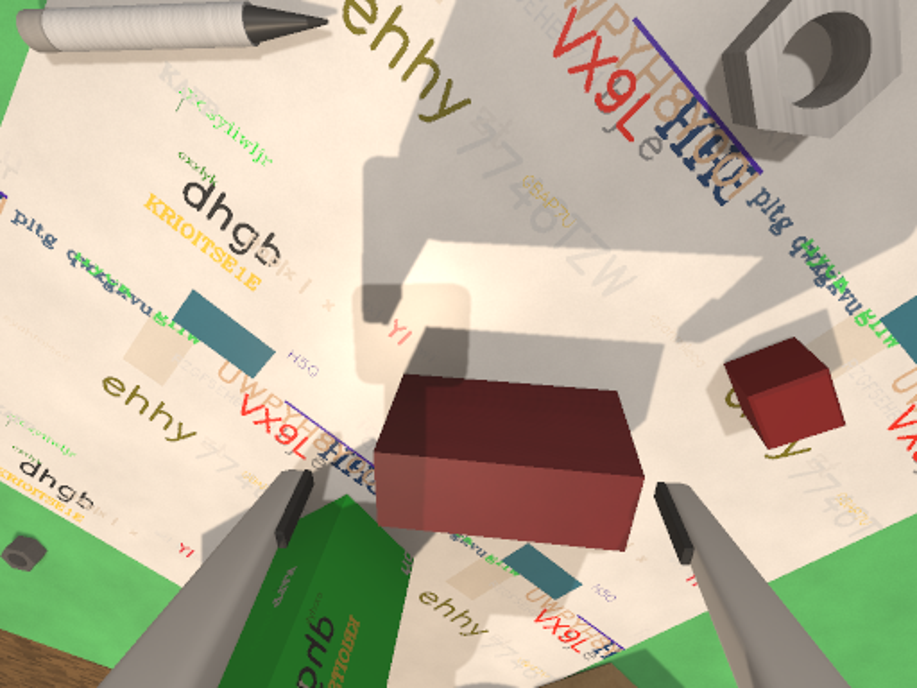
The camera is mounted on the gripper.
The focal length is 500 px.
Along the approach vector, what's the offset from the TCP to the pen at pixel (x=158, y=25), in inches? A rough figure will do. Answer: 2 inches.
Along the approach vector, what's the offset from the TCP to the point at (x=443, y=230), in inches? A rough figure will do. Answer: 2 inches.
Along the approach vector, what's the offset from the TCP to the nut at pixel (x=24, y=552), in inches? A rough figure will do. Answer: 2 inches.
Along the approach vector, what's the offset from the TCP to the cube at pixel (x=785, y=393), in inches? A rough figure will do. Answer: 1 inch.
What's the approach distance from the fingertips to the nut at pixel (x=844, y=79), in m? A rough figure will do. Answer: 0.04 metres.
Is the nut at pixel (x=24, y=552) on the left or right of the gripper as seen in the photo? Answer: Left.
